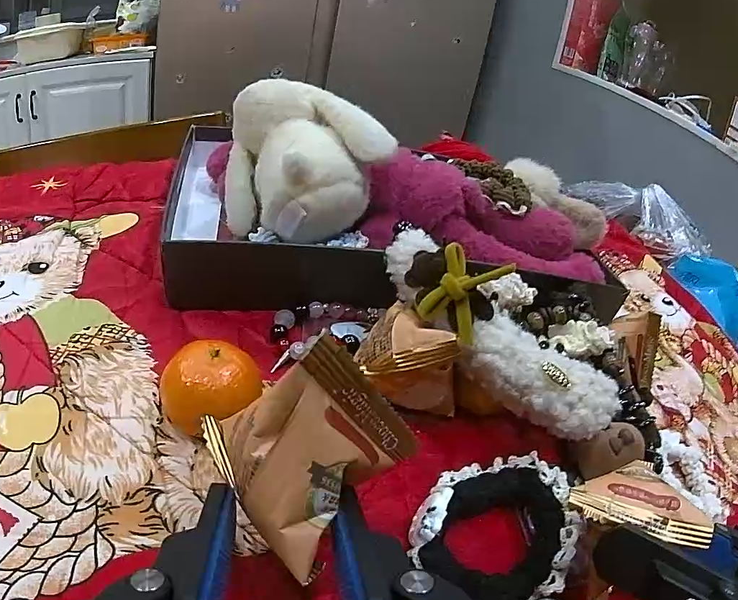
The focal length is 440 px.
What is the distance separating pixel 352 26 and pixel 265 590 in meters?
1.23

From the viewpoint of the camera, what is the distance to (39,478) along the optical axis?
11.4 centimetres

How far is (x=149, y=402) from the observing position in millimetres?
157

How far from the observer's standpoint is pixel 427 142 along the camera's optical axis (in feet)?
4.25

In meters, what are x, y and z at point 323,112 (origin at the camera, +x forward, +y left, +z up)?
(0.232, 0.021, 0.106)

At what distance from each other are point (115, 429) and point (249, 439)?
0.271 ft

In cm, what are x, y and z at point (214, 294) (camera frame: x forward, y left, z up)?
(21.0, 7.6, 0.4)

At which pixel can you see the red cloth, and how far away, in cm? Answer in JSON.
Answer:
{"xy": [117, 192], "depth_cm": 30.5}

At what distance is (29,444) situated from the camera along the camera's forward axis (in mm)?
123

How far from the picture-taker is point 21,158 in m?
0.40

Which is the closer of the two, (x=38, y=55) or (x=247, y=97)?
(x=247, y=97)

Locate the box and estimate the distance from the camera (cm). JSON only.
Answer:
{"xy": [290, 275], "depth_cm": 21.5}

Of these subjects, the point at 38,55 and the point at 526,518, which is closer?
the point at 526,518

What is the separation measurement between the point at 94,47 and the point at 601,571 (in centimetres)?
181.8

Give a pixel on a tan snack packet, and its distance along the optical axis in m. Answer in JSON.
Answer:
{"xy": [311, 451], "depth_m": 0.097}

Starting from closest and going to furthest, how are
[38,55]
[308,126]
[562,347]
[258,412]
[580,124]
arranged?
[258,412], [562,347], [308,126], [580,124], [38,55]

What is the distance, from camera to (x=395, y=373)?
169mm

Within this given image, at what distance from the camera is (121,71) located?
118.5cm

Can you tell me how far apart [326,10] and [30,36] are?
1.04 metres

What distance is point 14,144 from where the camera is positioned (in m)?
1.13
